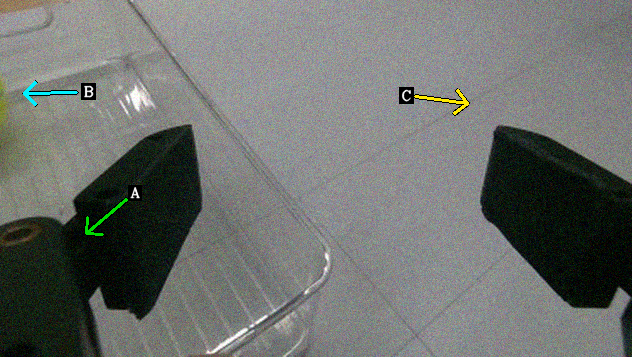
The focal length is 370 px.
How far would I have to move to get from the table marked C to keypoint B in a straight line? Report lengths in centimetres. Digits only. 31.1
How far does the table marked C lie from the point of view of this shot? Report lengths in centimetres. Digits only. 26.9
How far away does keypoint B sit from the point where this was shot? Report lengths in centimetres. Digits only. 24.8
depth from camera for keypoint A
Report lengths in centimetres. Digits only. 7.0
